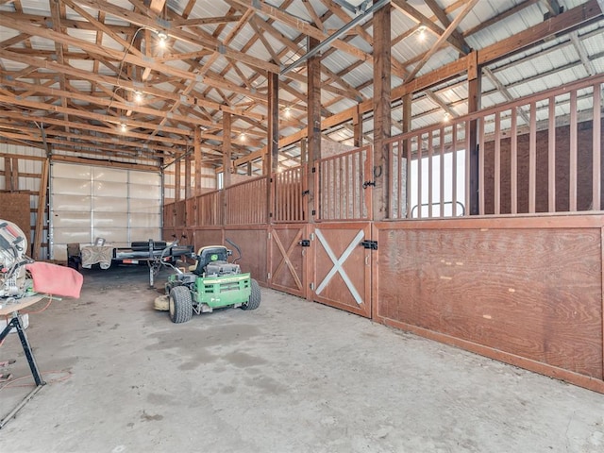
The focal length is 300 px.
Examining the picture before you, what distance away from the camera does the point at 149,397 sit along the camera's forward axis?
2.14 m

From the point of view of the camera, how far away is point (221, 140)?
10578mm

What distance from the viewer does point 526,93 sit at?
6.71 metres

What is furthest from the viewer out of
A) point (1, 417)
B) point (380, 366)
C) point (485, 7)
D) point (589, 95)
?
point (589, 95)

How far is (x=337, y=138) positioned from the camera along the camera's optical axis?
35.7 ft

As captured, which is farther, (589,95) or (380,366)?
(589,95)

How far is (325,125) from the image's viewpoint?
8.43 meters

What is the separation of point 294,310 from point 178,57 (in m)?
5.42

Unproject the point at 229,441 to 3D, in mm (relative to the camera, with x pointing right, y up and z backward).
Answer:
(-413, -1229, -1691)

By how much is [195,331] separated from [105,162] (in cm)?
1254

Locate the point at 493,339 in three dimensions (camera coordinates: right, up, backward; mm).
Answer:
(1837, -1084, -2842)

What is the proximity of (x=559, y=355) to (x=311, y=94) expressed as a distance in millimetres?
5089

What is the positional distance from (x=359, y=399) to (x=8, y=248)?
2845 mm

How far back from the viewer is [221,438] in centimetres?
171

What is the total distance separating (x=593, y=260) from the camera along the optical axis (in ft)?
7.55

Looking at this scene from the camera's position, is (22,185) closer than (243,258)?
No

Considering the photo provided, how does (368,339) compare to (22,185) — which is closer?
(368,339)

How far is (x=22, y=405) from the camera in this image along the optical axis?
6.59 feet

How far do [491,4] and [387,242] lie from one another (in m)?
4.42

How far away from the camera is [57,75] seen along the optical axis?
25.5 feet

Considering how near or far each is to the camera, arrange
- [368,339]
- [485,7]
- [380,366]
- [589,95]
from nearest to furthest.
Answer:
[380,366], [368,339], [485,7], [589,95]

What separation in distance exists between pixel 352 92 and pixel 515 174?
18.5ft

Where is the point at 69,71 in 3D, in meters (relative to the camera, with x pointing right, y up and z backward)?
(-4.90, 3.27, -6.23)
